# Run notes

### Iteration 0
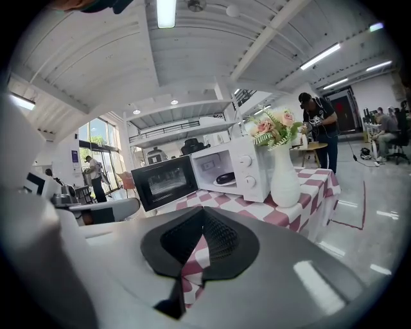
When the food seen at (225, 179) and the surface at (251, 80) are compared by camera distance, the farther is the surface at (251, 80).
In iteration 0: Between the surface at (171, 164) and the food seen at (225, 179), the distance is 31 cm.

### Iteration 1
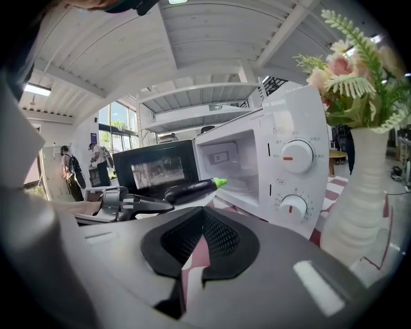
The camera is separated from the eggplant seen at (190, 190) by 22 cm.
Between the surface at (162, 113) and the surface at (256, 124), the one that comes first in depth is the surface at (256, 124).
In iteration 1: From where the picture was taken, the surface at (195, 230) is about 9 cm away.
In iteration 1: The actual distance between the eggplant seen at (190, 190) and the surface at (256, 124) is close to 20 cm.
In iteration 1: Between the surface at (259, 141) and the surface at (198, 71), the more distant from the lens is the surface at (198, 71).
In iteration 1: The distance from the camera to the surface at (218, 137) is 27 cm.
